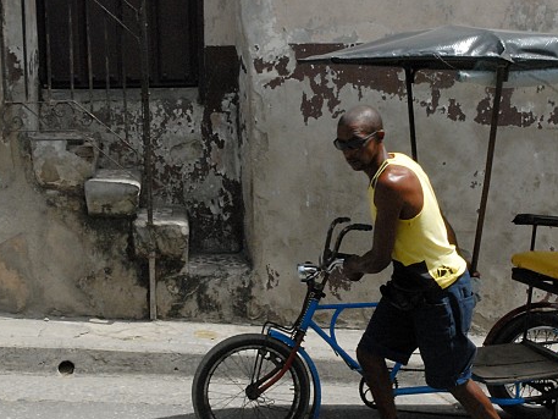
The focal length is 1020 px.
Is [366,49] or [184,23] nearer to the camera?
[366,49]

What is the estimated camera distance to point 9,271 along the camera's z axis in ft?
21.6

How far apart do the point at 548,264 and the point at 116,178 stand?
9.13 feet

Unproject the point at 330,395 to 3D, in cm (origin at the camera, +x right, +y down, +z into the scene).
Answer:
(29, 106, 586)

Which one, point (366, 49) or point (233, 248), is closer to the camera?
point (366, 49)

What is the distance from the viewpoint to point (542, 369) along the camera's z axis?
491 cm

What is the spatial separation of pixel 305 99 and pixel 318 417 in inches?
89.3

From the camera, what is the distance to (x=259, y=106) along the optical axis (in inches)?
255

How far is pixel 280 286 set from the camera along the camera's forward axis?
667 cm

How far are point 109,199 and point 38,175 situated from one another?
472 millimetres

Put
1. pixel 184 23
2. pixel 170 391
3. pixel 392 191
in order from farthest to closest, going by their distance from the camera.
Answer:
pixel 184 23 > pixel 170 391 > pixel 392 191

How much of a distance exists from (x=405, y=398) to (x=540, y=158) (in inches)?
74.4

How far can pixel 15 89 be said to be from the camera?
6.48 metres

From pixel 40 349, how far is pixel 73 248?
0.84m

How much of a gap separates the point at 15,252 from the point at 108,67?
1329 mm

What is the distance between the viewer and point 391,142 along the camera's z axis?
6.55m

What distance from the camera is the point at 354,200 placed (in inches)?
261

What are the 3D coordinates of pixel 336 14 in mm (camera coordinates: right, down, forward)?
(363, -1234, 6433)

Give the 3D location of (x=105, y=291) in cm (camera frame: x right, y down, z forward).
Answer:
(-112, 53, 661)

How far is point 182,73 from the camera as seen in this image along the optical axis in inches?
281

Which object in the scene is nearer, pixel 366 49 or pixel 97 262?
pixel 366 49

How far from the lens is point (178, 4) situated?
23.2 feet

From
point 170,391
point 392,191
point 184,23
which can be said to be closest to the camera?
point 392,191
